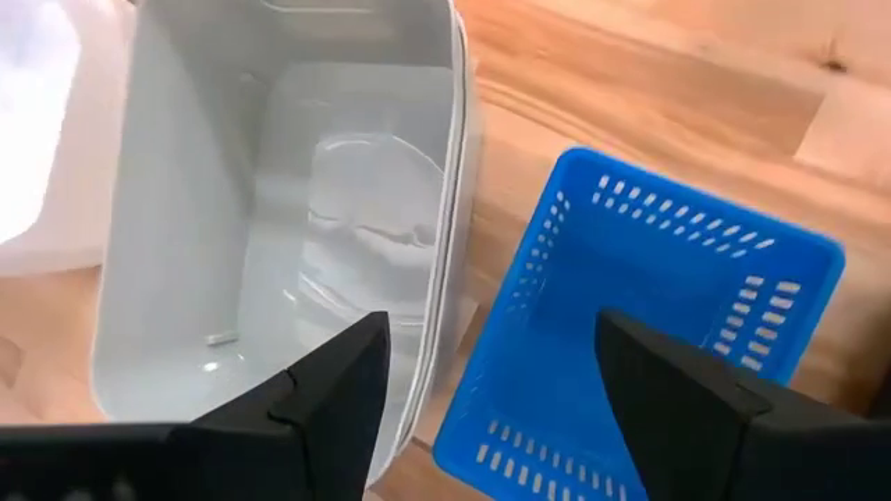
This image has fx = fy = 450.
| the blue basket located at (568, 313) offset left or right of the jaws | 5.2 centimeters to the right |
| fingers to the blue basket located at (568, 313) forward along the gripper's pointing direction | 12.6 centimeters |
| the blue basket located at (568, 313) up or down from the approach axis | down |
